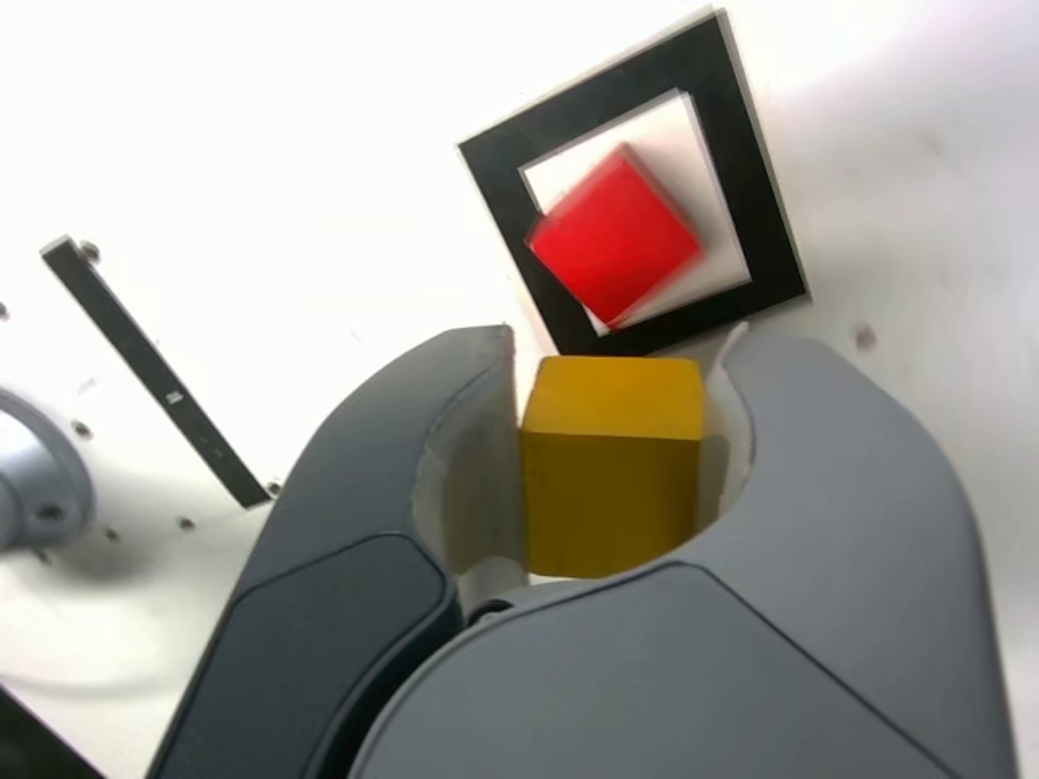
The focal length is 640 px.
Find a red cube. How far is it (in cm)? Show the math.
Position in the image: (614, 239)
Edge pixels: (562, 282), (666, 196)
Span in the image = sqrt((666 - 562)**2 + (282 - 196)**2) = 135 px
True span ~ 4.4 cm
Depth = focal length * true span / span in the image = 640 * 4.4 / 135 = 20.9 cm
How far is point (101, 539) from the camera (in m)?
0.358
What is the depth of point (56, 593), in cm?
38.7
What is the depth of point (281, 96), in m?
0.232
